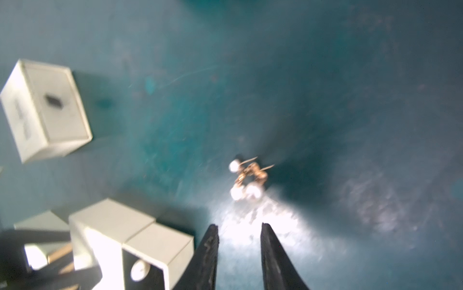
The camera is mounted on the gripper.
Operator: Tell me the along-axis distance from the gripper's tips to the box at (41, 100). [meters]
Robot: Around 0.096 meters to go.
Operator: Is the box at (41, 100) to the gripper's left or to its right?
Robot: I'd say left.
Operator: Wrist camera view: which way, up or down, to aim the gripper at the box at (41, 100)?
Robot: It has to go up to point at the box at (41, 100).
